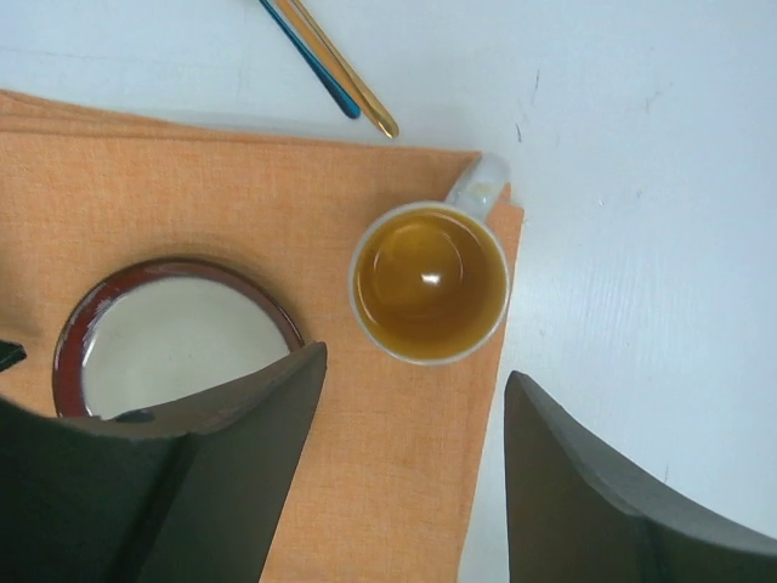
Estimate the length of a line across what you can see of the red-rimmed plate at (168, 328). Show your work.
True size: about 17.8 cm
Opposite edges: (53, 366), (269, 294)
Size in pixels = sqrt((269 - 53)^2 + (366 - 294)^2) = 228 px
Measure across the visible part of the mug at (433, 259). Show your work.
True size: about 8.1 cm
Opposite edges: (352, 259), (505, 259)
Size in pixels = 505 - 352 = 153 px
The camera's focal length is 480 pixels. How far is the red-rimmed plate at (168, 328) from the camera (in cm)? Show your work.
Distance from the camera = focal length * true size / size in pixels = 480 * 17.8 / 228 = 37.5 cm
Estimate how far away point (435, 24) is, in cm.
34.8
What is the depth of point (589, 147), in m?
0.365
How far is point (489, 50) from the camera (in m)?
0.352
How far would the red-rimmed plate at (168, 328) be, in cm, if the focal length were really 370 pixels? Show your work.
Distance from the camera = focal length * true size / size in pixels = 370 * 17.8 / 228 = 28.9 cm
